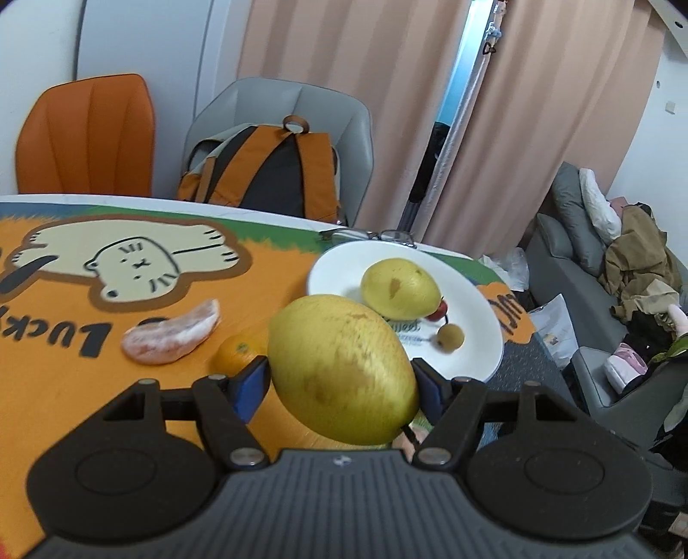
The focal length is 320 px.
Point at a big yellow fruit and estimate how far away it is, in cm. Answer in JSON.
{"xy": [342, 370], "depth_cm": 11.3}
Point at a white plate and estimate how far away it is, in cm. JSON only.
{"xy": [344, 267], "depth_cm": 33.8}
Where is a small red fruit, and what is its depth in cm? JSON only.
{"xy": [439, 311], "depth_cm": 33.0}
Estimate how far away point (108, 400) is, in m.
0.184
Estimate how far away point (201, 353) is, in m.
0.244
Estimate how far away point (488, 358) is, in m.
0.276
